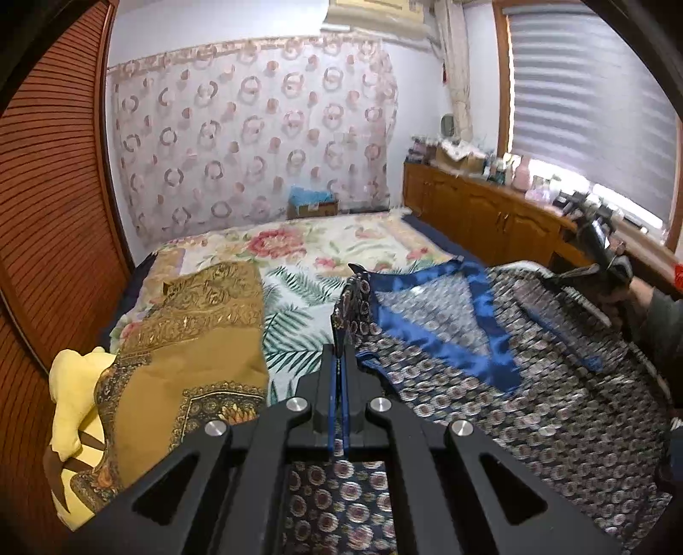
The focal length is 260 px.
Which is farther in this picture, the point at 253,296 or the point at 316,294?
the point at 316,294

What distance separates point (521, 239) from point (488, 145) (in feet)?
3.00

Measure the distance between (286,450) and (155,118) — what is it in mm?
2139

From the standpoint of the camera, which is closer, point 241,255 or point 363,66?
point 241,255

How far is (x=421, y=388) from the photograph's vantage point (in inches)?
8.46

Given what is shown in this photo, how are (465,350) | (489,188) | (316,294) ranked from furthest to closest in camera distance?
(489,188), (316,294), (465,350)

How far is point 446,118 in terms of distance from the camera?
1833 mm

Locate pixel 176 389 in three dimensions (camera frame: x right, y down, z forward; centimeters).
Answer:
(-12.5, 8.0, 16.1)

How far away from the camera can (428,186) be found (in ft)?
6.16

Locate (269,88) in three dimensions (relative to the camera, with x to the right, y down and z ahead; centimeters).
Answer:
(-49.2, -138.7, 143.5)

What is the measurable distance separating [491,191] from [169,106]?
2238 mm

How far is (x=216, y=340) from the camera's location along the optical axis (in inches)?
8.17

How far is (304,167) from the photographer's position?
184.5cm

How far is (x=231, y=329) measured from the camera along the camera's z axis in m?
0.22

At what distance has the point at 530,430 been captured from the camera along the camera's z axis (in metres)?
0.17

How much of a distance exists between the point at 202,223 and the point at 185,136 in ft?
2.30

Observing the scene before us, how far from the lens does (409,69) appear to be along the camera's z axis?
5.218 feet

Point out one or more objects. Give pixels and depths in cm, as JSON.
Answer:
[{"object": "folded mustard patterned cloth", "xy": [179, 342], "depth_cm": 20.7}]
